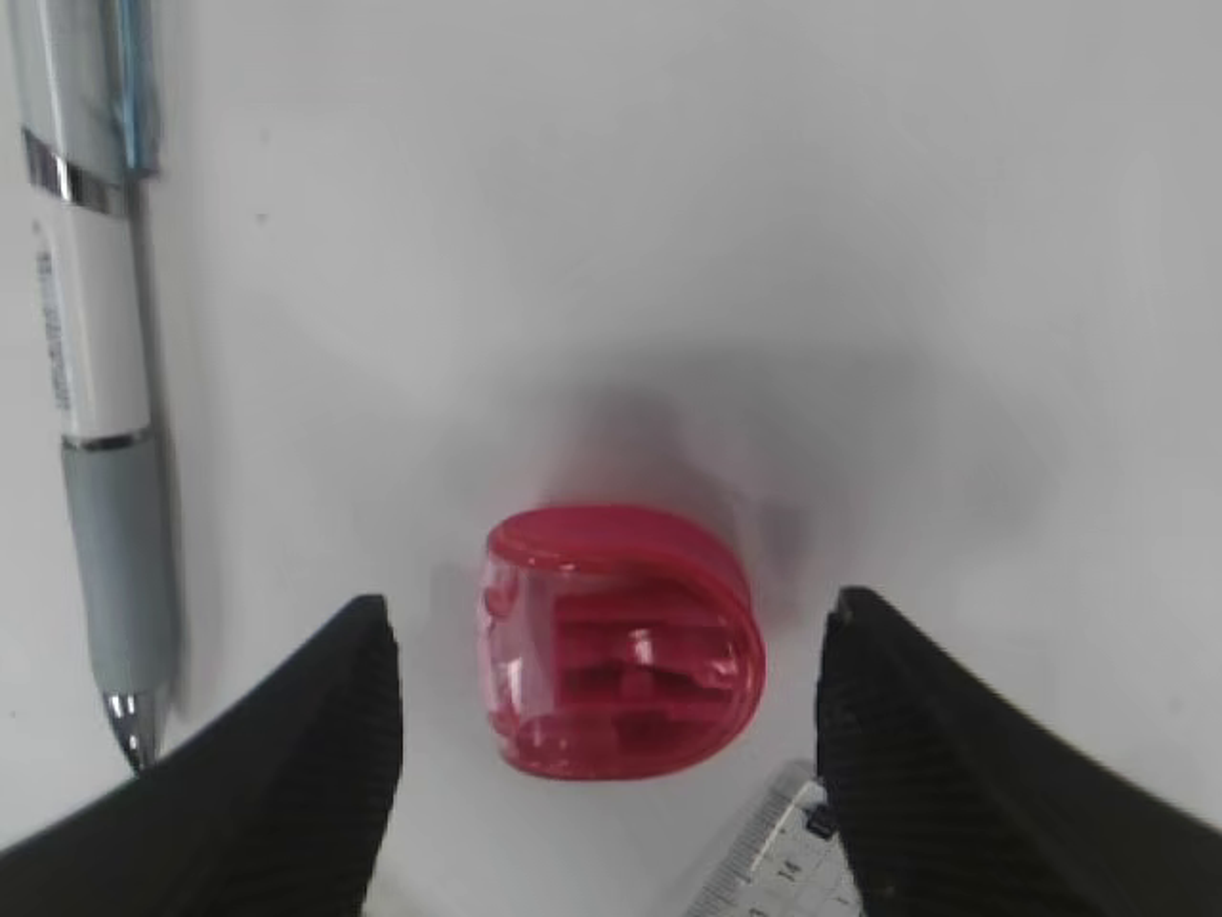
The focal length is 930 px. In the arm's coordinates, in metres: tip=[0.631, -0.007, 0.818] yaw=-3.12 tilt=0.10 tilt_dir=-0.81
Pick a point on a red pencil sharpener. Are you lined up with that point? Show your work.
Red pencil sharpener: pixel (621, 648)
Where the gripper would land: (608, 591)
Gap right in the image: about 0.002 m
Gap up in the image: about -0.009 m
Image right, in the arm's axes = (cos(yaw), sin(yaw)) = (cos(-3.12), sin(-3.12)) = (-1.000, -0.022)
Image up, in the arm's axes = (-sin(yaw), cos(yaw)) = (0.022, -1.000)
Move = gap right * image right + gap up * image up = 0.002 * (-1.000, -0.022) + (-0.009) * (0.022, -1.000) = (-0.002, 0.009) m
Goal = tip + move = (0.631, -0.007) + (-0.002, 0.009) = (0.629, 0.002) m
Length of the move = sqrt((-0.002)^2 + 0.009^2) = 0.009 m
Lined up (within 0.02 m)? 0.009 < 0.02, so yes
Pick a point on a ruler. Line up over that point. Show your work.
Ruler: pixel (783, 868)
Where the gripper would land: (608, 591)
Gap right in the image: about 0.029 m
Gap up in the image: about -0.059 m
Image right, in the arm's axes = (cos(yaw), sin(yaw)) = (cos(-3.12), sin(-3.12)) = (-1.000, -0.022)
Image up, in the arm's axes = (-sin(yaw), cos(yaw)) = (0.022, -1.000)
Move = gap right * image right + gap up * image up = 0.029 * (-1.000, -0.022) + (-0.059) * (0.022, -1.000) = (-0.030, 0.058) m
Goal = tip + move = (0.631, -0.007) + (-0.030, 0.058) = (0.601, 0.051) m
Length of the move = sqrt((-0.030)^2 + 0.058^2) = 0.065 m
Lined up already (within 0.02 m)? 0.065 >= 0.02, so no
